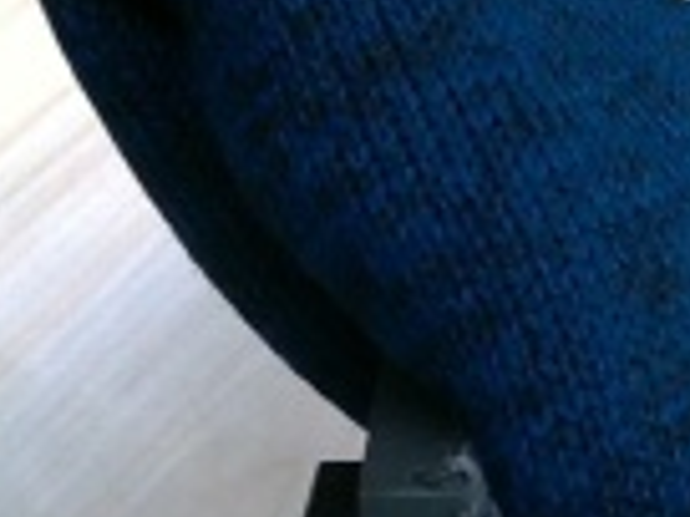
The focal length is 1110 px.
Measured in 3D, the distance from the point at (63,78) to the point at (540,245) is 32 centimetres.
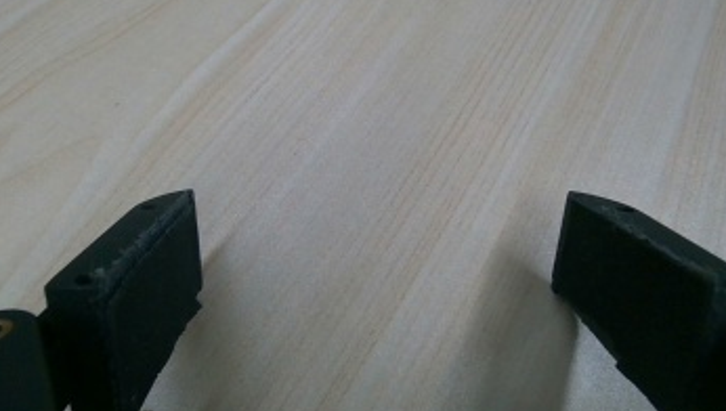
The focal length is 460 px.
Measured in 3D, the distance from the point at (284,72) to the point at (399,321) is 8 centimetres.
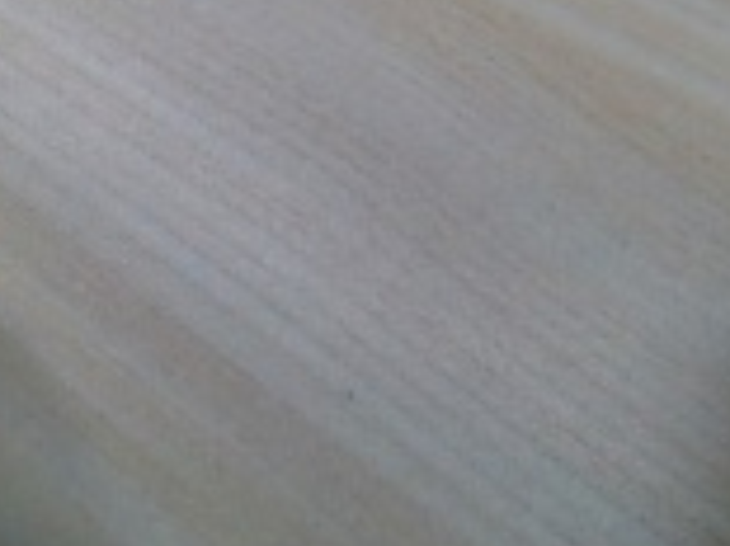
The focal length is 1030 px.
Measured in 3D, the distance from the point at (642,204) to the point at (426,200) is 2 centimetres.
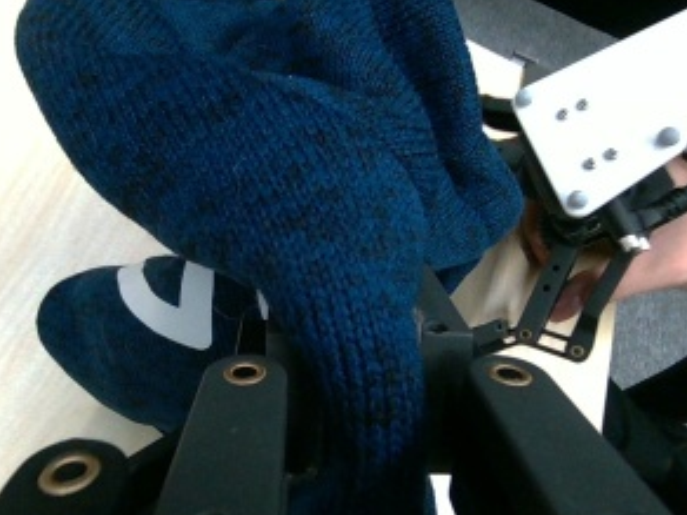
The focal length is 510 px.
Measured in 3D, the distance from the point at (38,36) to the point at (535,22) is 156 centimetres.
